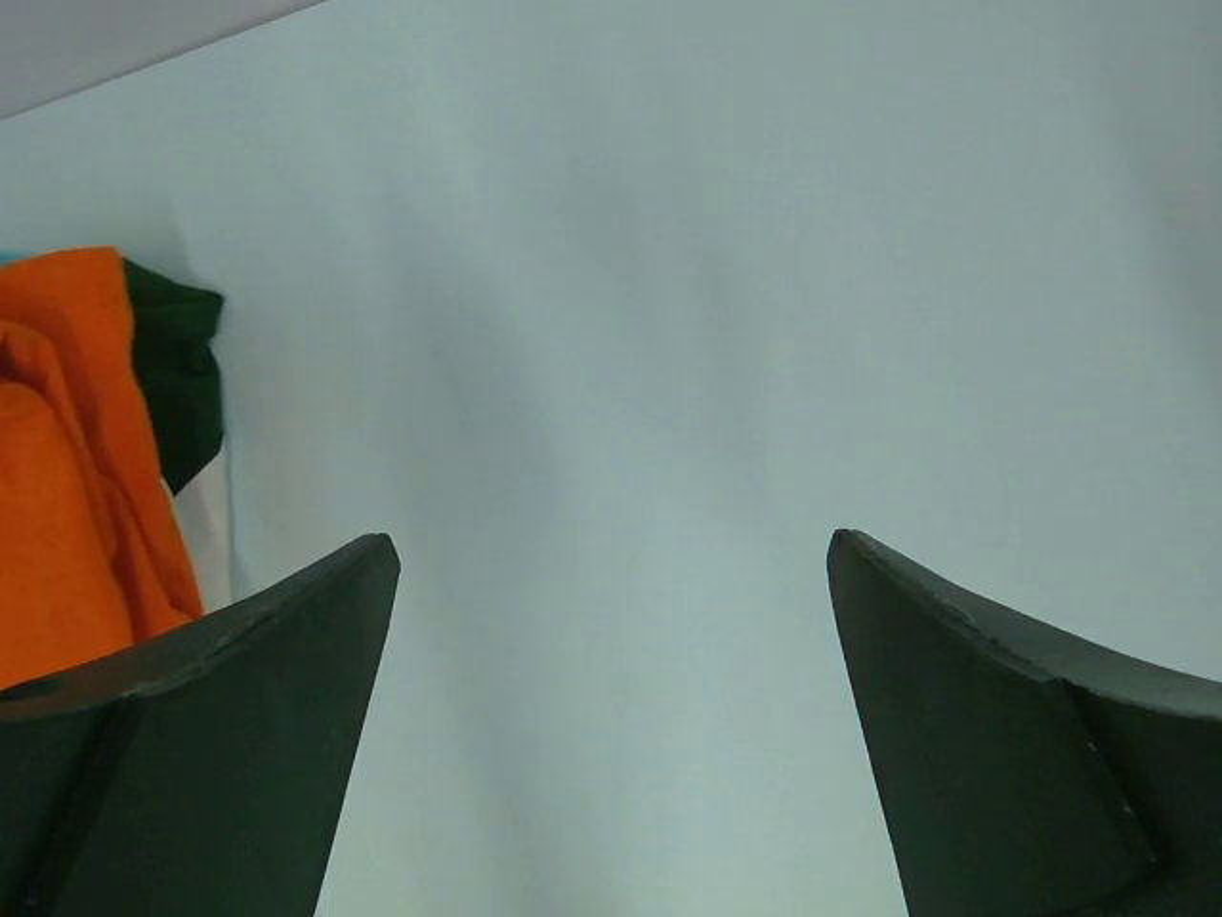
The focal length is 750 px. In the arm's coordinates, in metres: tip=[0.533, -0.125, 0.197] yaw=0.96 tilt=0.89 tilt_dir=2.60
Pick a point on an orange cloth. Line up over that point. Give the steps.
Orange cloth: at (96, 564)
Spot straight below the gripper: (649, 492)
Error right in the picture ≈ -0.208 m
Error up in the picture ≈ -0.024 m
Picture right, in the arm's axes = (cos(yaw), sin(yaw)) = (cos(0.96), sin(0.96)) = (0.574, 0.819)
Picture up, in the arm's axes = (-sin(yaw), cos(yaw)) = (-0.819, 0.574)
Move = error right × picture right + error up × picture up = -0.208 × (0.574, 0.819) + (-0.024) × (-0.819, 0.574) = (-0.100, -0.184) m
Target = tip + move = (0.533, -0.125) + (-0.100, -0.184) = (0.433, -0.309) m
Length of the move = √((-0.100)² + (-0.184)²) = 0.209 m
Lined up before moving (within 0.02 m)? 0.209 ≥ 0.02, so no
